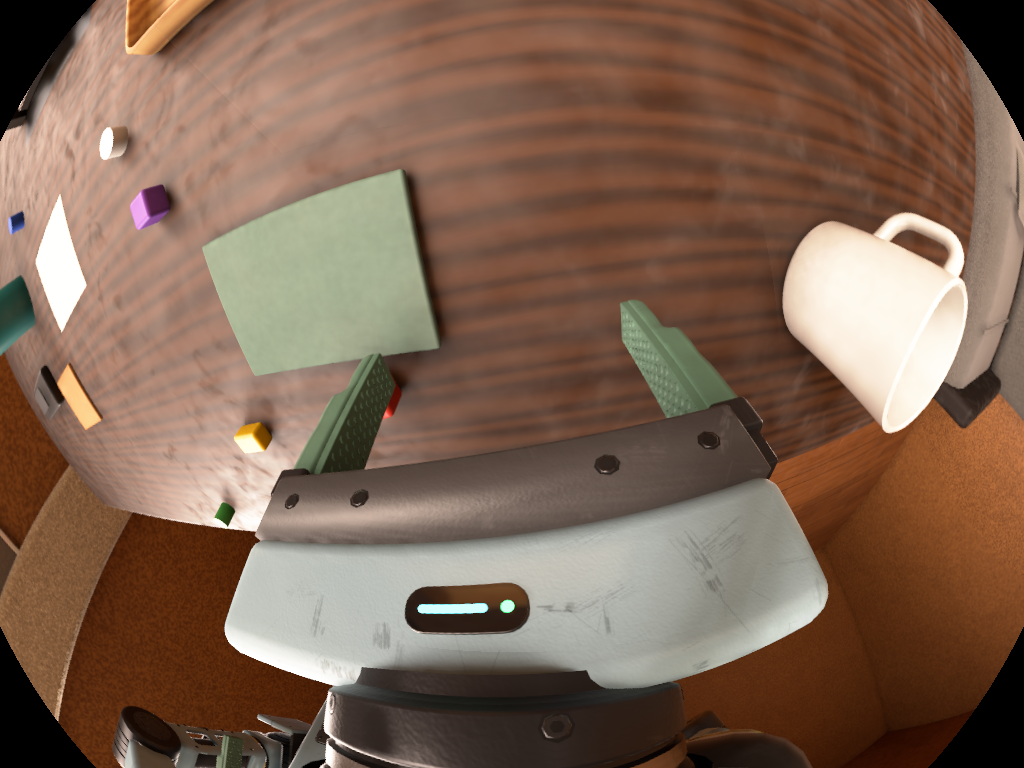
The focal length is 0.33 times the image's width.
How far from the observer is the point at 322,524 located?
60mm

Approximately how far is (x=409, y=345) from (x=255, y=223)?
0.349 ft

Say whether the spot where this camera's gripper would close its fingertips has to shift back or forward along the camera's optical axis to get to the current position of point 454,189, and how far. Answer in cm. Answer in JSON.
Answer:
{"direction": "back", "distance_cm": 2.2}

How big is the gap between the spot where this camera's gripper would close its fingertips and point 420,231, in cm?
6.4

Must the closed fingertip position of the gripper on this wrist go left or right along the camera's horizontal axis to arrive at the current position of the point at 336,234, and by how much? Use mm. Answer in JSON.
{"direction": "left", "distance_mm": 75}

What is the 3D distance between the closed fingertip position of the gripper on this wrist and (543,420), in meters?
0.073

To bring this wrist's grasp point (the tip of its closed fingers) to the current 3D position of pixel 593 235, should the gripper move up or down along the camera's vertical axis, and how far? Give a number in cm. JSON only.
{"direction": "up", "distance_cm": 5.0}

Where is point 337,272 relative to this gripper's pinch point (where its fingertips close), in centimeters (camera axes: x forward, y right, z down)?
(-0.9, -7.8, -3.6)

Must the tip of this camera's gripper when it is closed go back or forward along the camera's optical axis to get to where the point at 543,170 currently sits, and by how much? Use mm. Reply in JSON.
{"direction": "back", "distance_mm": 26}

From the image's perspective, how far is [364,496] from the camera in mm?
64

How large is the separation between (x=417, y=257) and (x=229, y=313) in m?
0.124

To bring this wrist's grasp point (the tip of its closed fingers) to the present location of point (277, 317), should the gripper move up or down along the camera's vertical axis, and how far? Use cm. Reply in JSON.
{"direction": "up", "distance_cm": 1.9}

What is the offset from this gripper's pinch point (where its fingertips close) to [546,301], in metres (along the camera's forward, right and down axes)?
(0.011, 0.022, -0.023)

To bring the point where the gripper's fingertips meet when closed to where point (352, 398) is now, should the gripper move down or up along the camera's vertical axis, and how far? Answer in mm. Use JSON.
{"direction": "down", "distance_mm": 23}

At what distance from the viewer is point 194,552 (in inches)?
35.44

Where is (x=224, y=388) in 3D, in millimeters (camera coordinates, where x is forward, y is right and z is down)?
(187, -209, 3)

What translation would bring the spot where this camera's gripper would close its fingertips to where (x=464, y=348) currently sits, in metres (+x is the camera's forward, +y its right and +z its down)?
(0.025, -0.020, -0.001)

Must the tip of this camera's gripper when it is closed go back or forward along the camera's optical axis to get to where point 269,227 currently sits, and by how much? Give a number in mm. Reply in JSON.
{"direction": "back", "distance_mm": 26}

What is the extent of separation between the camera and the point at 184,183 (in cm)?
10.4

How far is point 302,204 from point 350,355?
83 mm
